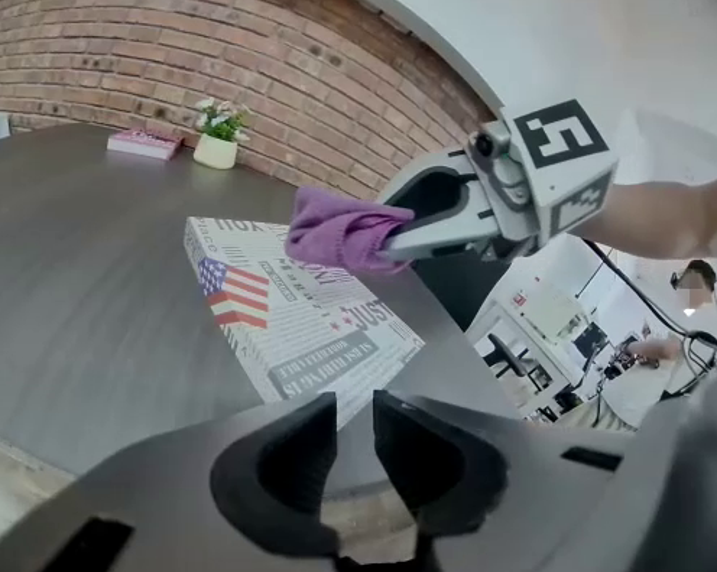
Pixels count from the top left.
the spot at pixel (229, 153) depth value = 0.50 m
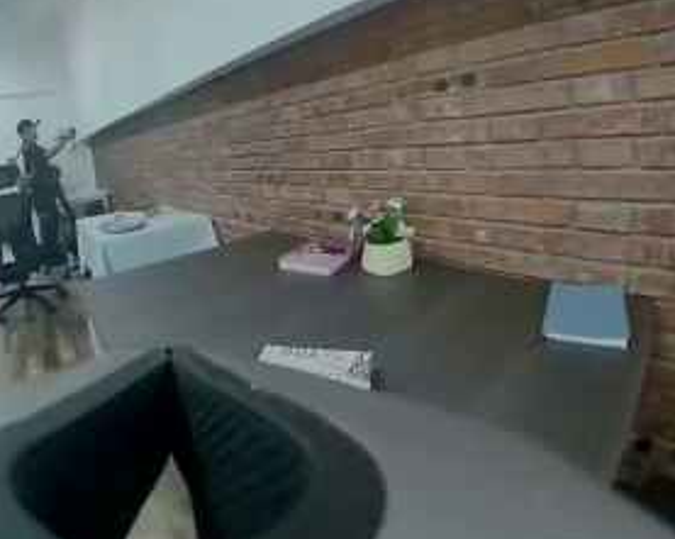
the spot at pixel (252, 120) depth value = 1.38 m
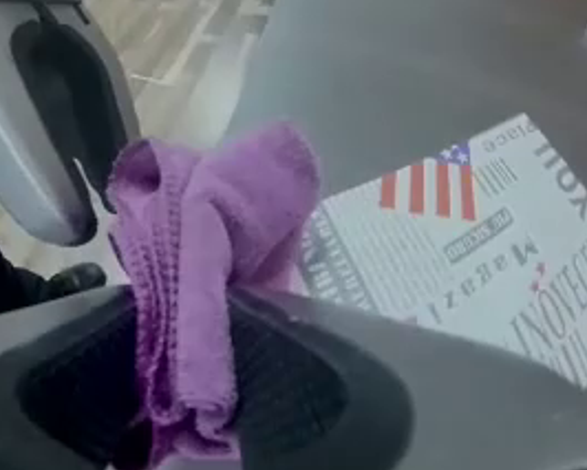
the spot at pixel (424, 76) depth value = 0.29 m
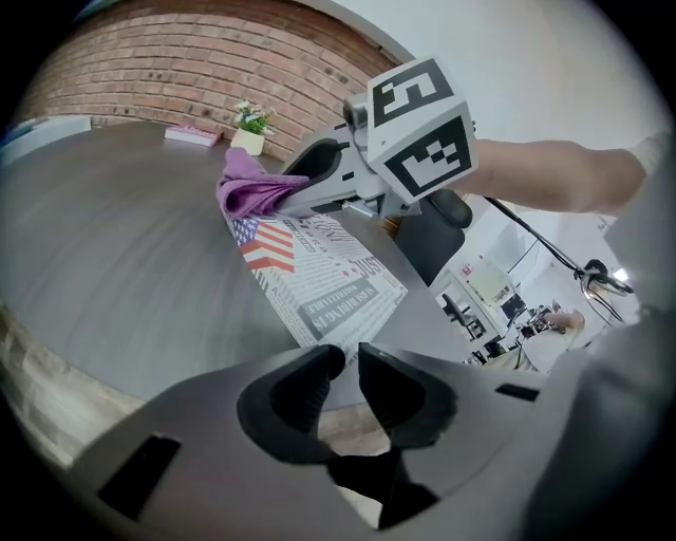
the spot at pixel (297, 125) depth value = 0.52 m
